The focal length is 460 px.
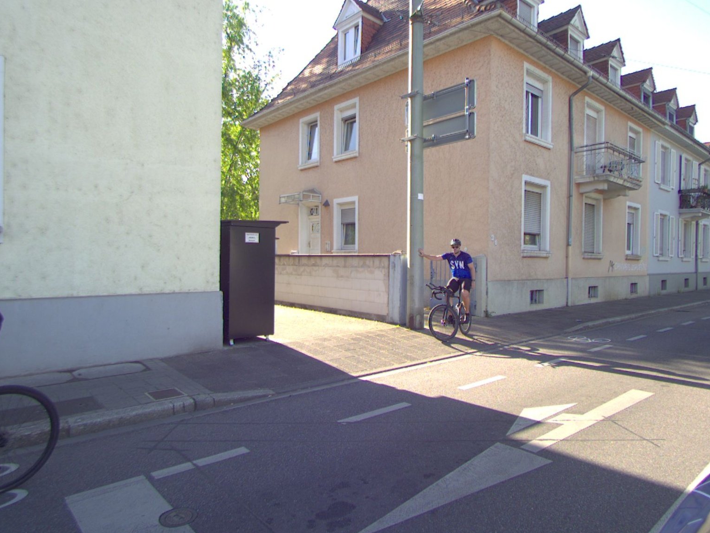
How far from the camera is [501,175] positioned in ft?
41.4

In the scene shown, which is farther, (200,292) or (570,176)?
(570,176)

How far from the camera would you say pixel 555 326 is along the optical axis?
36.2 ft

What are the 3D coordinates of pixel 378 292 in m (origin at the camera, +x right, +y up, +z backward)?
(0.51, -0.56, -10.46)

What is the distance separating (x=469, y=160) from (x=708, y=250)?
78.4 feet

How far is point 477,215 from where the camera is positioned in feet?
41.2

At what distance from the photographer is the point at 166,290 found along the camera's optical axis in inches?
260

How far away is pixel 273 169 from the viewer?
1995 cm

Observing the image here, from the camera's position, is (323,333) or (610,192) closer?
(323,333)

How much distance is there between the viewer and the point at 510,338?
941 cm

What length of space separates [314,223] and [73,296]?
42.6 feet

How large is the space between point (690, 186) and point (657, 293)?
6.84m

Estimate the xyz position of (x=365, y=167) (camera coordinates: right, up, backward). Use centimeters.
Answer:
(35, 322, -1561)

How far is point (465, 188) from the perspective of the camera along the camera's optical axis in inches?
503

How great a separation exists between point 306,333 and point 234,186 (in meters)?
22.7

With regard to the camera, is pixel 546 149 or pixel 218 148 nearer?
pixel 218 148

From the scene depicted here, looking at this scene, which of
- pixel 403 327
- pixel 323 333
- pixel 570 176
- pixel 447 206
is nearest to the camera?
pixel 323 333

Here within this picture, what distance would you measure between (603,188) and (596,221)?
3.87 feet

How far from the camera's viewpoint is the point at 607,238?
17.5 meters

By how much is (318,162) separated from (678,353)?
41.8ft

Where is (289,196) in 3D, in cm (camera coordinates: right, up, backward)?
(-263, 266, -1821)

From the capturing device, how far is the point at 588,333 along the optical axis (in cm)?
1019

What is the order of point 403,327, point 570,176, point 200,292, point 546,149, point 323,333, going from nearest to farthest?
1. point 200,292
2. point 323,333
3. point 403,327
4. point 546,149
5. point 570,176
